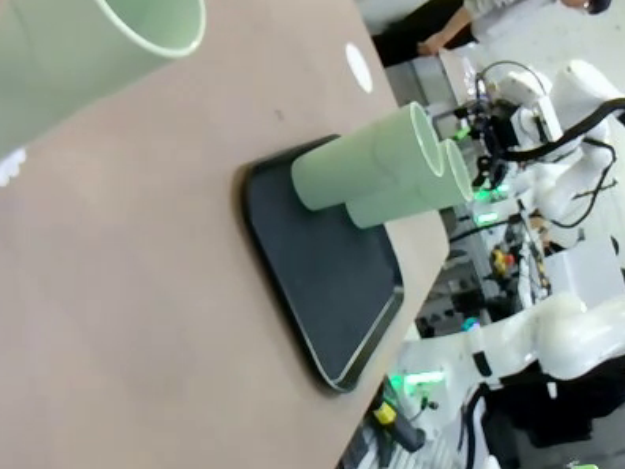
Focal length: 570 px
Depth estimate for the surface at 363,457, please. No need to be exact. Spell it out. Answer: nine hundred one millimetres
The surface at 306,101 and the surface at 469,221: distance? No need to be exact. Spell it out. Answer: one thousand eight hundred seventy-two millimetres
How distant is the surface at 463,405 from the surface at 74,326? No need to be exact. Spell it out. Answer: one thousand thirteen millimetres
ok so the surface at 306,101 and the surface at 74,326, which one is further away from the camera in this shot Answer: the surface at 306,101
Quick one: depth of the surface at 467,232? No need to be exact. Spell it out. Answer: two thousand three hundred sixty-six millimetres
Need depth of the surface at 59,316 from the camera. No need to be exact. Spell it out. Answer: three hundred thirty-three millimetres
